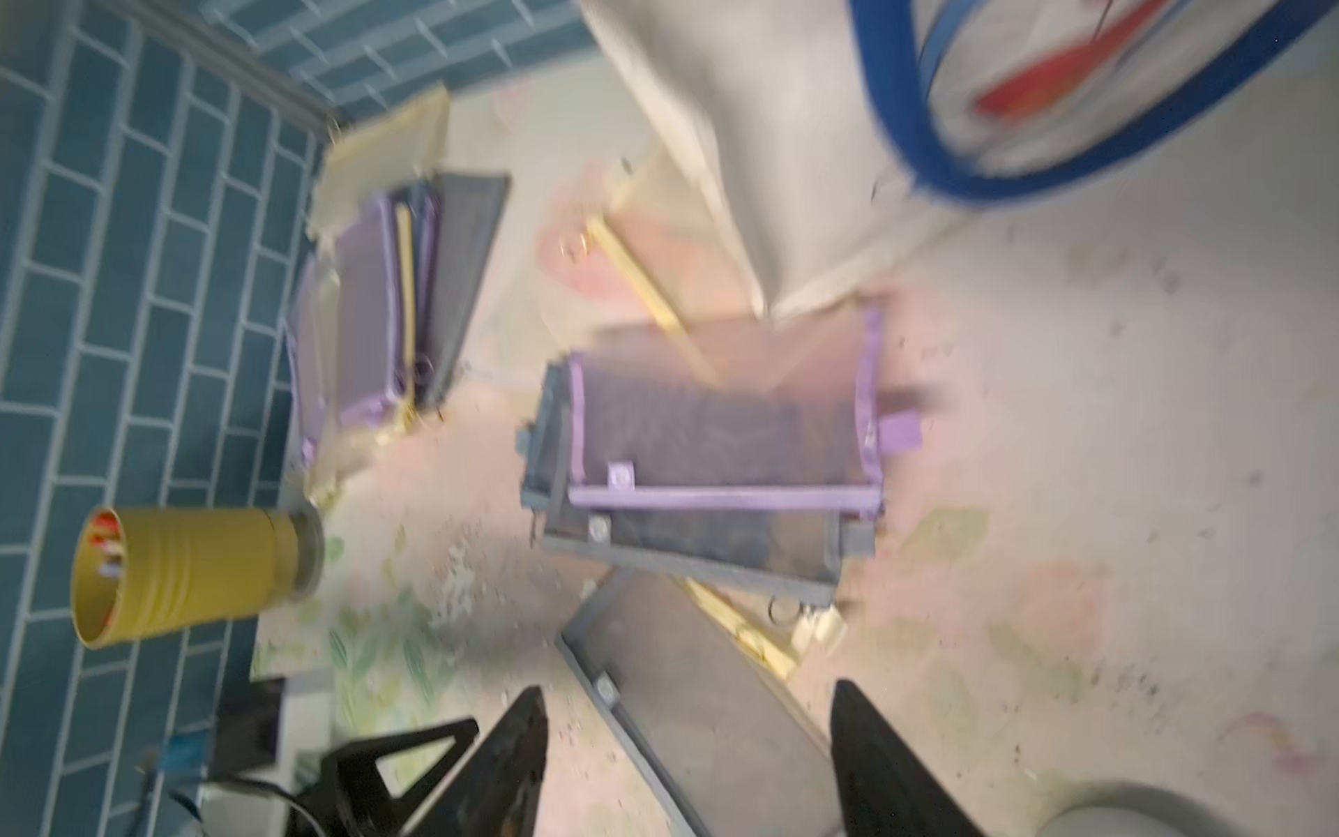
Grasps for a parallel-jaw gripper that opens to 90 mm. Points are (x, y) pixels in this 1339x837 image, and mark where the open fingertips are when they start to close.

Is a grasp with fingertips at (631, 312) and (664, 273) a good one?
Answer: Yes

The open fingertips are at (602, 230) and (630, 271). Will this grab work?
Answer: No

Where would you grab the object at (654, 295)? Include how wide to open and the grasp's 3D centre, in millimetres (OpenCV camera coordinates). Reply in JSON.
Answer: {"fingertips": [[616, 285], [645, 253]], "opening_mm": 35, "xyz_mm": [-36, -130, 404]}

